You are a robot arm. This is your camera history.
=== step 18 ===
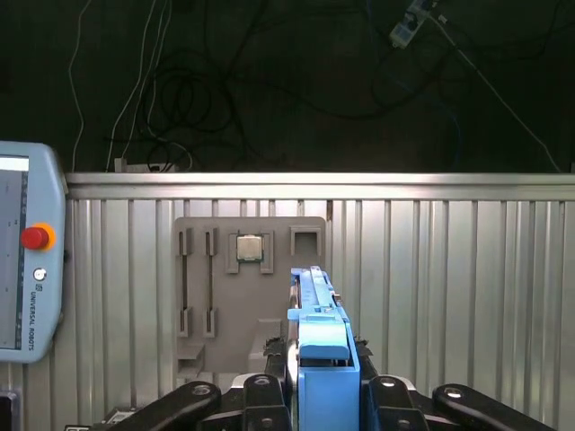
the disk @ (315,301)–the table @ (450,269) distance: 385 millimetres
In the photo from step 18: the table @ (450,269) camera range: 489 millimetres
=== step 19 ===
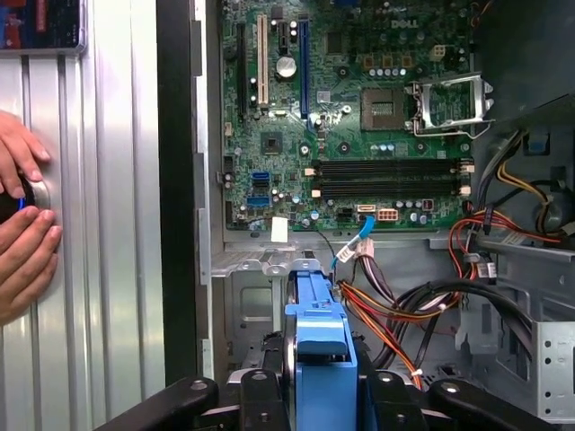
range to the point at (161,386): 381 millimetres
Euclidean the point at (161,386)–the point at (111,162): 246 millimetres
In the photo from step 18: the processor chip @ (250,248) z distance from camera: 475 millimetres
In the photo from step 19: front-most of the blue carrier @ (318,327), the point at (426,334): the blue carrier @ (318,327)
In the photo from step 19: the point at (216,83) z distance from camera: 348 millimetres
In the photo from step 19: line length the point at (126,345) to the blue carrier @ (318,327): 332 millimetres
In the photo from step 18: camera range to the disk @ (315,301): 170 millimetres
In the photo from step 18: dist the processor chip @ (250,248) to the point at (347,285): 144 millimetres
